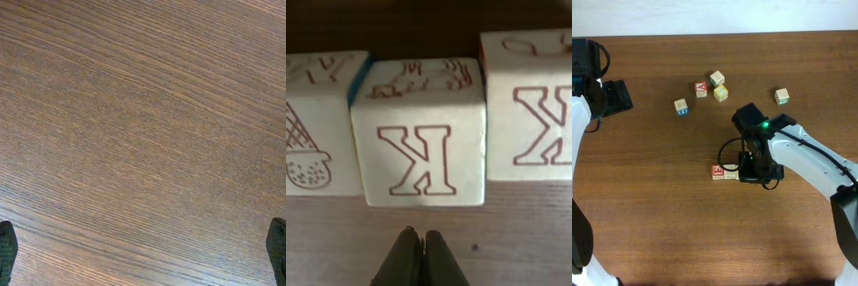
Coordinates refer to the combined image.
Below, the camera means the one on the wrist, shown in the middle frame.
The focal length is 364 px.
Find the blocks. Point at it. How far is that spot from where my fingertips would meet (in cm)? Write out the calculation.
Where the fingertips would meet: pixel (418, 249), depth ≈ 9.5 cm
Blocks: pixel (368, 140), depth ≈ 8.4 cm
Ahead = object depth − fingertip depth = 8.4 − 9.5 = -1.1 cm
Right of the fingertips ≈ -1.2 cm
Down from the fingertips ≈ -2.9 cm
Straight-line distance = √(ahead² + right² + down²) = √((-1.1)² + (-1.2)² + (-2.9)²) = 3.3 cm
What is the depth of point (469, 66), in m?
0.095
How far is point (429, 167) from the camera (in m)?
0.086
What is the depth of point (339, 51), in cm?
10.4
